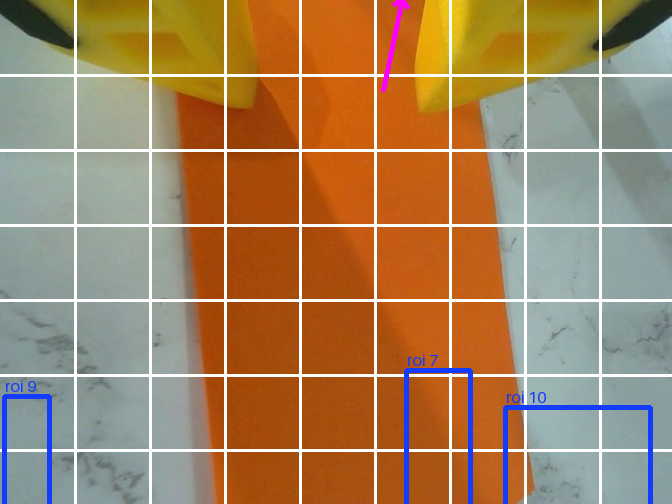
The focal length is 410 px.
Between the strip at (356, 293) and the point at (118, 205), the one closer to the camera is the point at (118, 205).
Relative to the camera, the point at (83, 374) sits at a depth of 69 mm.
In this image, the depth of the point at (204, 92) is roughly 80 mm.
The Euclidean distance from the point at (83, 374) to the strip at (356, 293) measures 59 mm.
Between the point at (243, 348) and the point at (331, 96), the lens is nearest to the point at (243, 348).
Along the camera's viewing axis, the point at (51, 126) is 71 mm out.
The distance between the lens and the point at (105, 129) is 76 mm.
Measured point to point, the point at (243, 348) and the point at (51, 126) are 53 mm apart.
